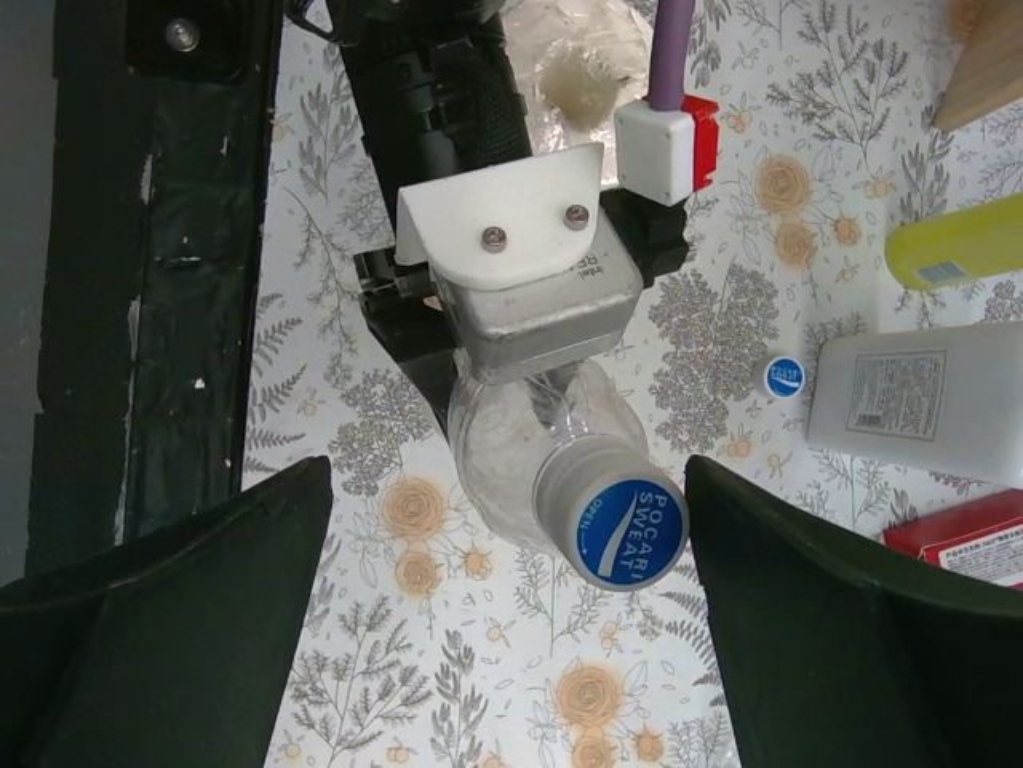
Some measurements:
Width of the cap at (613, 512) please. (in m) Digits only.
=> 0.04
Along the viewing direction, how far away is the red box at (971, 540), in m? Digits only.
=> 0.40
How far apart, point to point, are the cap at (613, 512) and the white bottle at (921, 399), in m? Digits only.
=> 0.27
